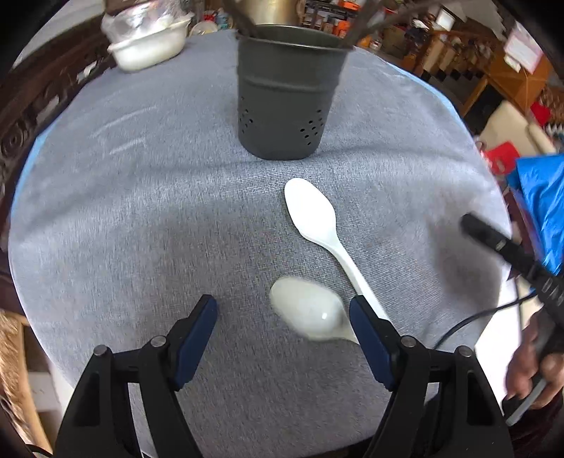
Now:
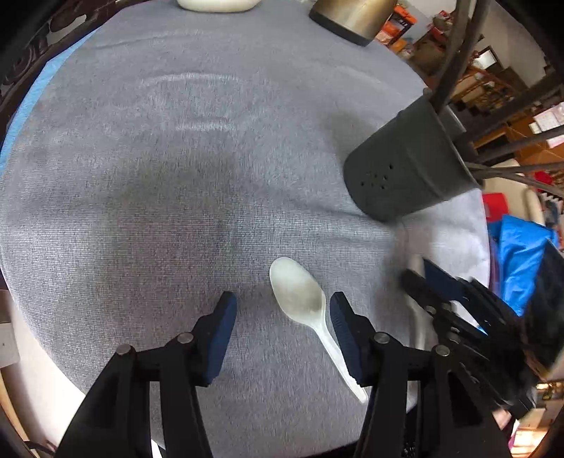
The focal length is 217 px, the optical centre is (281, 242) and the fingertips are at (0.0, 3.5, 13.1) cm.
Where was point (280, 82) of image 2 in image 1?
[190, 94]
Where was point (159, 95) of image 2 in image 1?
[103, 137]
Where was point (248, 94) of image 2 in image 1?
[161, 113]
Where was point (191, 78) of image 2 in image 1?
[124, 119]
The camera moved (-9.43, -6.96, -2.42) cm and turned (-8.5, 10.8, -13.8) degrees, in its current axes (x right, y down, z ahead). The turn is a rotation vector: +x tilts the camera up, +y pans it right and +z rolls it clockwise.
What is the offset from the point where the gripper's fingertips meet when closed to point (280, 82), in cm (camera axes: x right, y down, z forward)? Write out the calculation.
Match in image 1: (190, 94)
Lens distortion: too large to triangulate
Estimated depth ≈ 17.6 cm
Right of the camera ≈ -0.1 cm
Down from the camera ≈ -16.2 cm
Offset = (right, down, depth) - fingertips = (-0.1, -16.2, 17.6) - (0.0, 3.5, 13.1) = (-0.1, -19.7, 4.5) cm
Is that point where the fingertips would close? no
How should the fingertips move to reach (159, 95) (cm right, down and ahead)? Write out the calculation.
Match in image 1: (103, 137)
Lens distortion: too large to triangulate
Estimated depth ≈ 12.9 cm
Right of the camera ≈ -10.2 cm
Down from the camera ≈ -12.3 cm
Offset = (right, down, depth) - fingertips = (-10.2, -12.3, 12.9) - (0.0, 3.5, 13.1) = (-10.2, -15.8, -0.2) cm
Is that point where the fingertips would close? no
